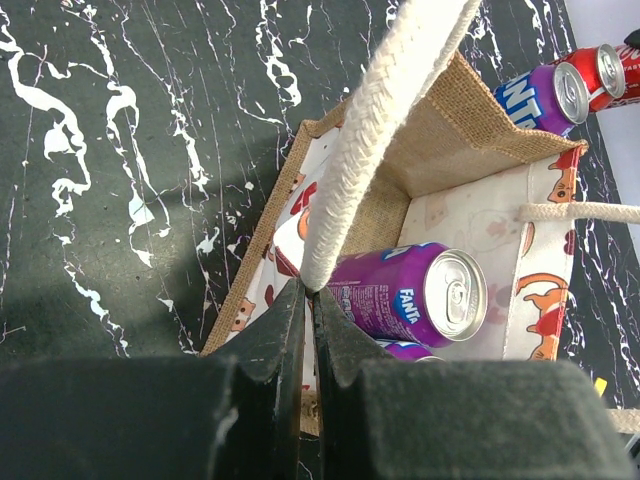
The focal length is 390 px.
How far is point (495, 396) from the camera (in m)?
0.032
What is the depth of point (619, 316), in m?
0.567
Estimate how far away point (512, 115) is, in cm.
34.3
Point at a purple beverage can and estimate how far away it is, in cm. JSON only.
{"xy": [421, 294], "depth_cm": 21.8}
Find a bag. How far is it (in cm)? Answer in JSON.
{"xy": [418, 160], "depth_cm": 27.9}
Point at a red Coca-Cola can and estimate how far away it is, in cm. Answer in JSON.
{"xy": [598, 64], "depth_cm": 36.0}
